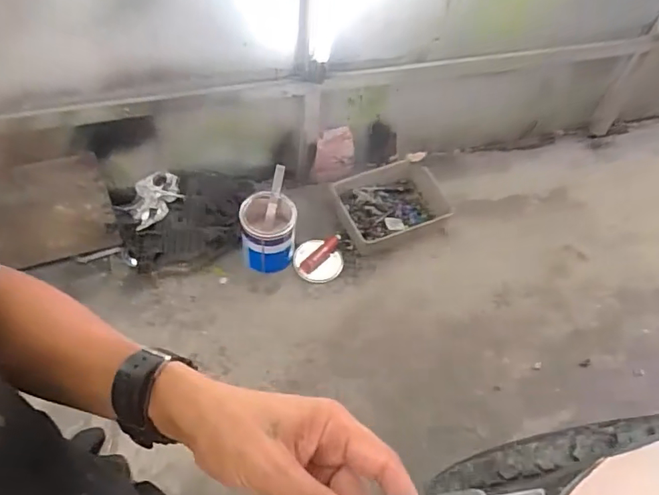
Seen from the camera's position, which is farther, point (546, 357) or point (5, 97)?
point (546, 357)

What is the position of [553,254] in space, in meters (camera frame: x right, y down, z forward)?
(0.827, 0.025, 1.907)

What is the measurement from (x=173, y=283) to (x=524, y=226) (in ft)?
4.34

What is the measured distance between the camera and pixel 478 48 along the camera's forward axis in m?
1.85

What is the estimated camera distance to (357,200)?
199.7 cm

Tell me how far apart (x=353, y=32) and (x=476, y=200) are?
2.617 ft

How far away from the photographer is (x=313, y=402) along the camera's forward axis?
0.31 metres

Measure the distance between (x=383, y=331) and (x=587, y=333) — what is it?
2.202ft

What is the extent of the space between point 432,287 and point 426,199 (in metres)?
0.42

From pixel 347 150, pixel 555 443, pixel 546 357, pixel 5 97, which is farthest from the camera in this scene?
pixel 347 150

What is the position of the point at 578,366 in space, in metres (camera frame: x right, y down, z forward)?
(0.783, 0.373, 1.622)

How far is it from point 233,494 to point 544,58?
5.832 feet

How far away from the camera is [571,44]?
1858mm

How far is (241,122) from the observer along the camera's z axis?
1.86 metres

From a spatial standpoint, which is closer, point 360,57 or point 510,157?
point 360,57

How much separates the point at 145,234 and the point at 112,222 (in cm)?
15.0

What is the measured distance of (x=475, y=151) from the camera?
87.28 inches

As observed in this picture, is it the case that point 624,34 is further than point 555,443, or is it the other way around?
point 624,34

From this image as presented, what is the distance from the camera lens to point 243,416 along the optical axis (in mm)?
297

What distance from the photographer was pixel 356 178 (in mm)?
2023

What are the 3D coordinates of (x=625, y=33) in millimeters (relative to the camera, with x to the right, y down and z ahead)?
(1008, -726, 1769)

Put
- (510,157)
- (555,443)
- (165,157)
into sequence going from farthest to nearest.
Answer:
(510,157), (165,157), (555,443)

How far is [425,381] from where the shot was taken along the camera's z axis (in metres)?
1.66
